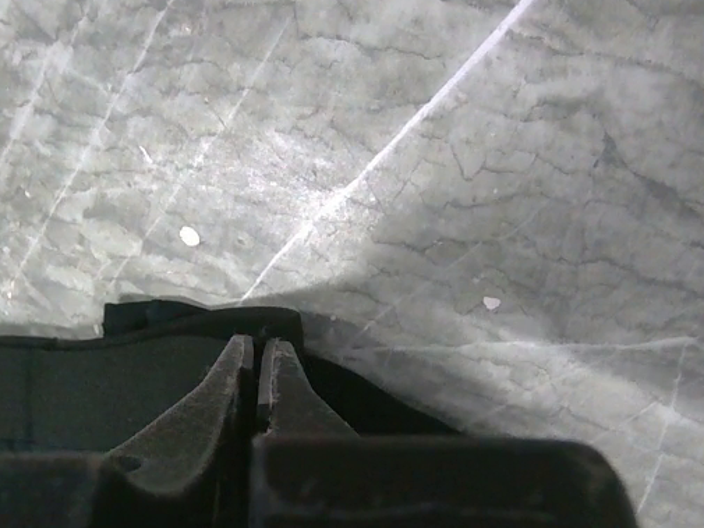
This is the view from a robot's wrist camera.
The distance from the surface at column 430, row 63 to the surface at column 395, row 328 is 7.4 cm.
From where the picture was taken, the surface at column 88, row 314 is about 23.1 cm away.
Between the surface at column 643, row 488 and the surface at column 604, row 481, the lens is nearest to the surface at column 604, row 481.
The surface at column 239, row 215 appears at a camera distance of 18.7 cm.
